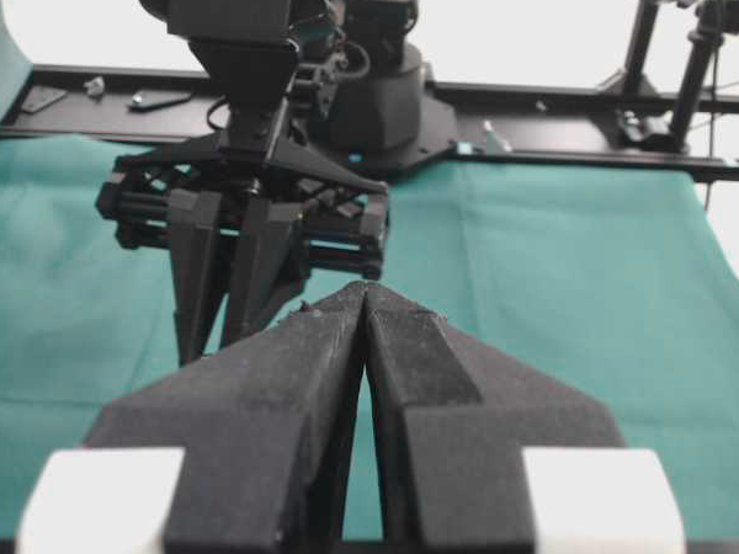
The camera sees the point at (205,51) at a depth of 0.294 meters.
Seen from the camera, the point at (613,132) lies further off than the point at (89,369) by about 0.297 meters.
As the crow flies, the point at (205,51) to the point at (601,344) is 0.333 meters.
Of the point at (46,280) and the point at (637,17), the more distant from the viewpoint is the point at (637,17).
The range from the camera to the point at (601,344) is 0.515 meters.
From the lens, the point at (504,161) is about 0.685 meters away.
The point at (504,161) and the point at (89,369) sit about 0.394 meters from each other.
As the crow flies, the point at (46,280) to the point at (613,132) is 0.530 meters.
